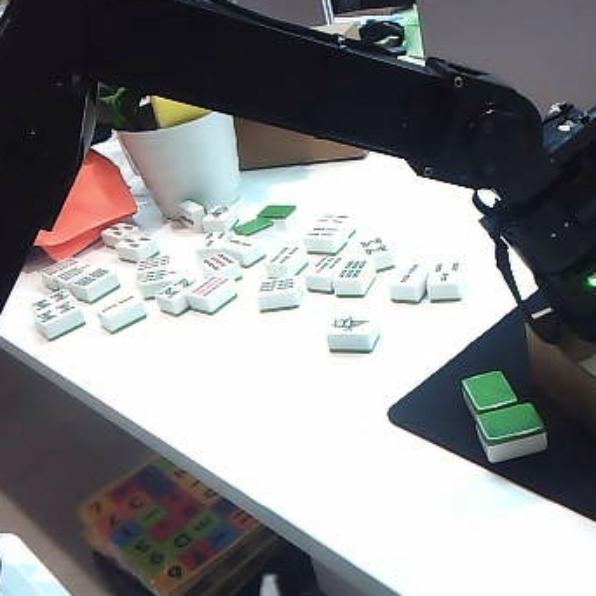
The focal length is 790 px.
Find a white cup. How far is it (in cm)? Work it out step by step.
Location: (187, 159)
Edge pixels: (141, 175), (236, 154)
Apparent span = √((236 − 141)² + (175 − 154)²) = 97 px
Actual span ≈ 13.0 cm
Distance = focal length × actual span / apparent span = 790 × 13.0 / 97 = 105.9 cm
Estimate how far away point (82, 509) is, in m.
1.495
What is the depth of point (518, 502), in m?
0.544
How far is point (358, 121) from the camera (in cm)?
43.3
